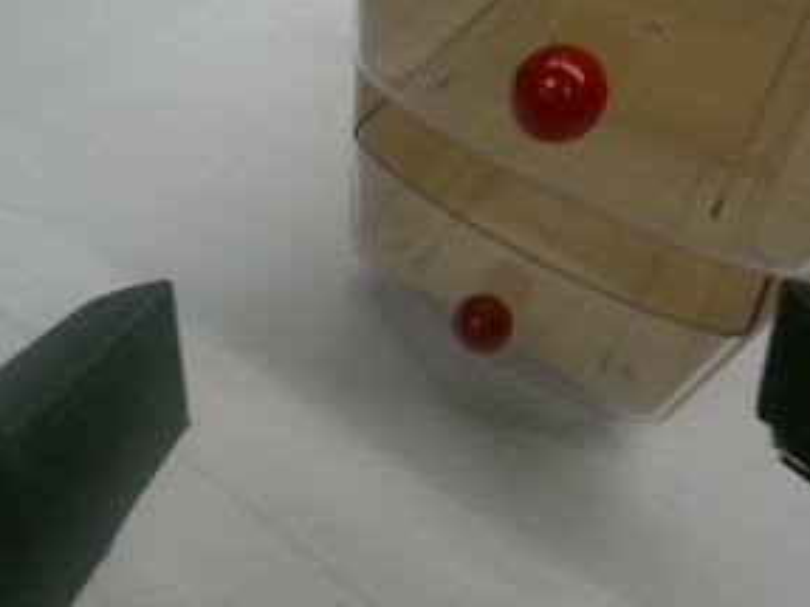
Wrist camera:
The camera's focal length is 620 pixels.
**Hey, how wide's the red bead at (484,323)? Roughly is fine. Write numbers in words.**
sixteen millimetres

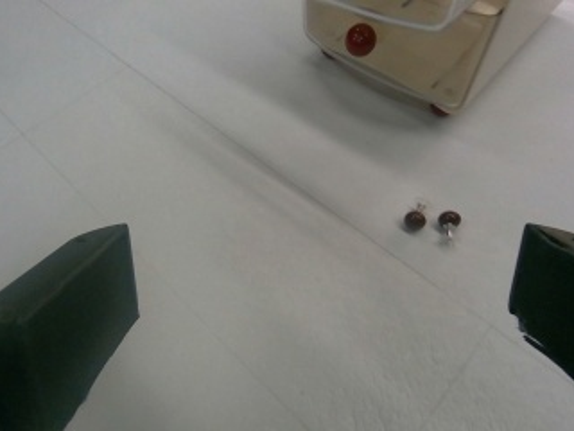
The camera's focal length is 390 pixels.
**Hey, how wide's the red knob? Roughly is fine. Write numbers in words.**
sixteen millimetres

